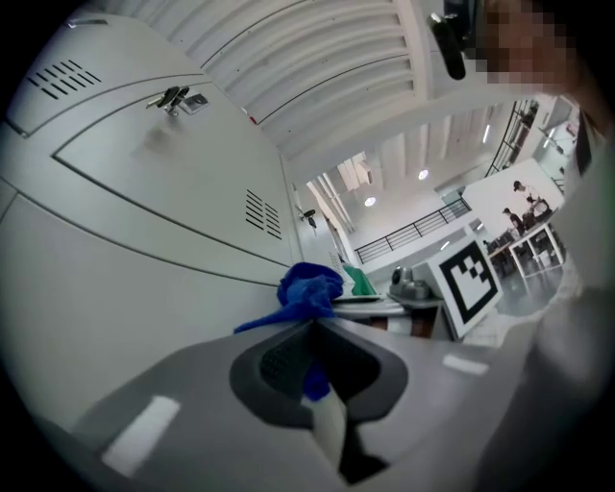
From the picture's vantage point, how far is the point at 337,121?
119.1 centimetres

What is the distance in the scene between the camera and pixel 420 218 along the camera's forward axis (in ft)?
17.448

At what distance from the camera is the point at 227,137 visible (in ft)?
0.603

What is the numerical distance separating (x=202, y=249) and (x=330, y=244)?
406mm

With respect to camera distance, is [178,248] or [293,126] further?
[293,126]

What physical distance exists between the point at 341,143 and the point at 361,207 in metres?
5.624

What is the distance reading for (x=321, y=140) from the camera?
4.336ft

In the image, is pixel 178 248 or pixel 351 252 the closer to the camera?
pixel 178 248

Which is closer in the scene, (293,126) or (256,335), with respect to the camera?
(256,335)

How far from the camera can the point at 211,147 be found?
0.144 m

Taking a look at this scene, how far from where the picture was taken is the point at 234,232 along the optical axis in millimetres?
135

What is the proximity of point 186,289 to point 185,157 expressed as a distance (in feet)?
0.420

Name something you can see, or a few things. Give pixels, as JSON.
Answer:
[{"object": "cloth", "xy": [308, 289]}]

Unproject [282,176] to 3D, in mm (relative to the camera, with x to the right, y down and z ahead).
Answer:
(-70, -183, 354)

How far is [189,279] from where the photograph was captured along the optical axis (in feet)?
0.257

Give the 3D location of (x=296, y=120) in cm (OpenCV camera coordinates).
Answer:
(-13.0, -120.4, 112.8)

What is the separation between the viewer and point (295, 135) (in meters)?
1.265

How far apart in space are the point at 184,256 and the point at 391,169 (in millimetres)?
6278
